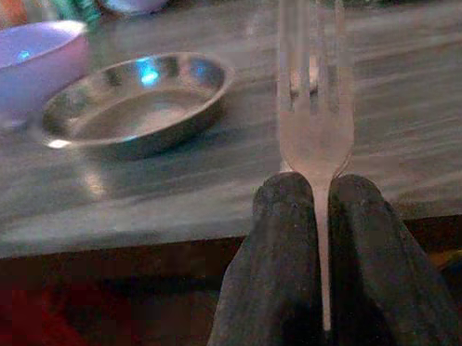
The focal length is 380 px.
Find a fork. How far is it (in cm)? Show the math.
Pixel: (315, 124)
Opposite edges: (285, 162), (347, 162)
Span in the image = 347 - 285 = 62 px
Physical span ≈ 1.9 cm
Distance = focal length · physical span / span in the image = 380 · 1.9 / 62 = 11.6 cm
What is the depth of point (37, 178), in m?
0.280
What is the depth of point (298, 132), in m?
0.120
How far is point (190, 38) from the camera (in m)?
0.526
